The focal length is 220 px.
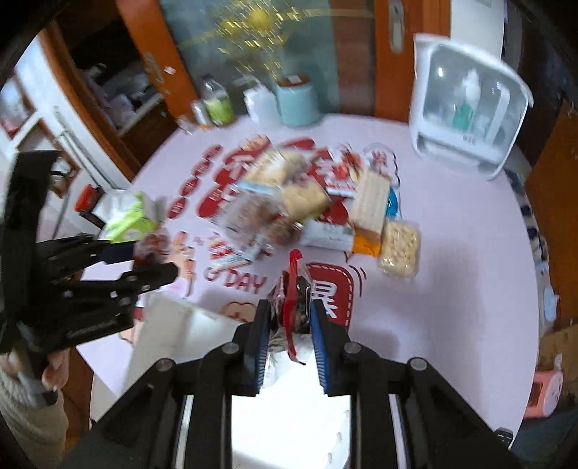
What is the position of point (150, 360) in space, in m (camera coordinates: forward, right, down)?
(0.265, -0.220, 0.177)

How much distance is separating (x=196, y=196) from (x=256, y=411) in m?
0.46

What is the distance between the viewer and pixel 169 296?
0.29m

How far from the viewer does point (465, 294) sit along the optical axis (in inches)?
10.92

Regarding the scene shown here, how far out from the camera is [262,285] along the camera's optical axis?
0.35 metres

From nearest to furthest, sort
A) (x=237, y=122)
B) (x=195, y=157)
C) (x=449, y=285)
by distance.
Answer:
(x=449, y=285) < (x=195, y=157) < (x=237, y=122)

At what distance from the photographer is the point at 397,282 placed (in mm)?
314

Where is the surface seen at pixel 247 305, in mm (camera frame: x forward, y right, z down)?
(340, -67, 90)

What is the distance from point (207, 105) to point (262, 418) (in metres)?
0.78

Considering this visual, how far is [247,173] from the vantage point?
455 mm

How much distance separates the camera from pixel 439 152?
0.39m

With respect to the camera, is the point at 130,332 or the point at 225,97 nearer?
the point at 130,332

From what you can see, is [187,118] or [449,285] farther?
[187,118]

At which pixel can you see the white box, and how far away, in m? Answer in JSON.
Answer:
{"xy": [289, 415], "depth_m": 0.247}

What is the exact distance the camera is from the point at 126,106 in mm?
950

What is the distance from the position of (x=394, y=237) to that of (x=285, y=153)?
0.29 meters

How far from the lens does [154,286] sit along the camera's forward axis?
0.14m

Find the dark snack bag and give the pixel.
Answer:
(294, 299)

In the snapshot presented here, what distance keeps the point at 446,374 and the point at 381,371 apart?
30.2 cm
